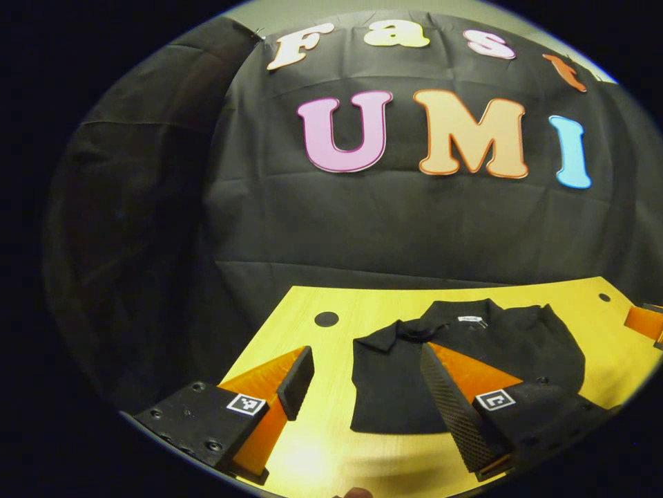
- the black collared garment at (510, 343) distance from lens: 24 cm.
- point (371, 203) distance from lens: 63 cm.
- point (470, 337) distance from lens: 29 cm.
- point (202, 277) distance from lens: 70 cm.
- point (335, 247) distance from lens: 70 cm.
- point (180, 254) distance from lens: 59 cm.
